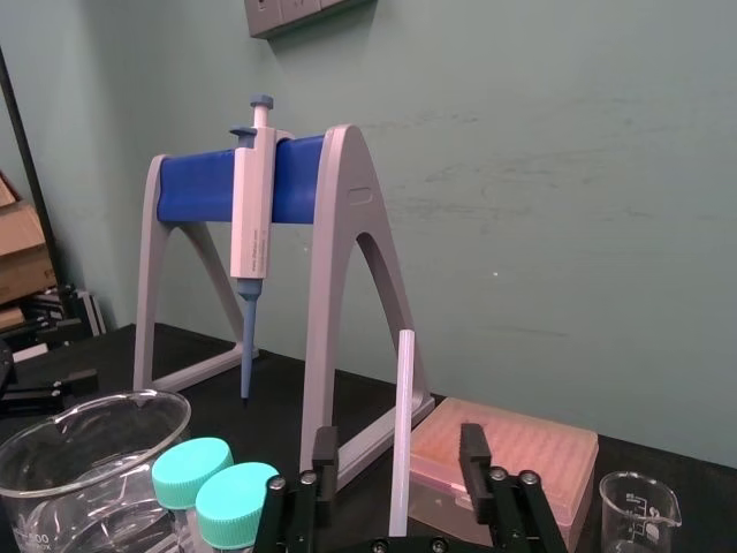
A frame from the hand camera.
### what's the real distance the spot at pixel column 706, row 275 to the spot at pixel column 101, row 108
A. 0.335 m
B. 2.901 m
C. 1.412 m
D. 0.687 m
C. 1.412 m

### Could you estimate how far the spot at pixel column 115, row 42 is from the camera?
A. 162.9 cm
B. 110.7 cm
B. 110.7 cm

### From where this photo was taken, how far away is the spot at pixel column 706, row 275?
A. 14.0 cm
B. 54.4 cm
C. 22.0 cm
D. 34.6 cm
B. 54.4 cm

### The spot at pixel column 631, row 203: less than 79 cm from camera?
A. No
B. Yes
B. Yes

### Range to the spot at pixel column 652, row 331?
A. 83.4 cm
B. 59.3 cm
B. 59.3 cm

